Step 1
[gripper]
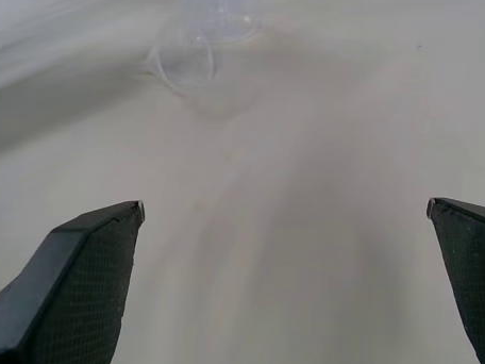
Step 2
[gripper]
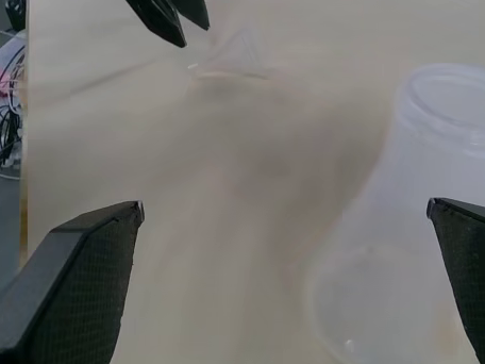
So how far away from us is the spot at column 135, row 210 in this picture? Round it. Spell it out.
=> Ten centimetres
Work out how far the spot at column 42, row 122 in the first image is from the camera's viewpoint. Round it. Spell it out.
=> Thirty-three centimetres
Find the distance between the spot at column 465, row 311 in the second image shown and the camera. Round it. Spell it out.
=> Eight centimetres
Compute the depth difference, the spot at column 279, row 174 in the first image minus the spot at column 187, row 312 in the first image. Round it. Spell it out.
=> Seven centimetres
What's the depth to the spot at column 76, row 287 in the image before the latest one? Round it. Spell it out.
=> Seven centimetres
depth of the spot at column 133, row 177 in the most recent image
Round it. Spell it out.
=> Thirty centimetres
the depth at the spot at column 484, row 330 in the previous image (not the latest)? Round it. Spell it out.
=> Seven centimetres
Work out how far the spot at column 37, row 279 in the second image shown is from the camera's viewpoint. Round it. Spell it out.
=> Six centimetres
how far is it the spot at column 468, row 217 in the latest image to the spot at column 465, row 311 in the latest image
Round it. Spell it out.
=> Two centimetres
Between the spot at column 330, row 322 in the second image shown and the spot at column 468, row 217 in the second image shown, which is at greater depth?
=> The spot at column 330, row 322 in the second image shown
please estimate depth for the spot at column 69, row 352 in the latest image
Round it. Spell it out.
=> Six centimetres
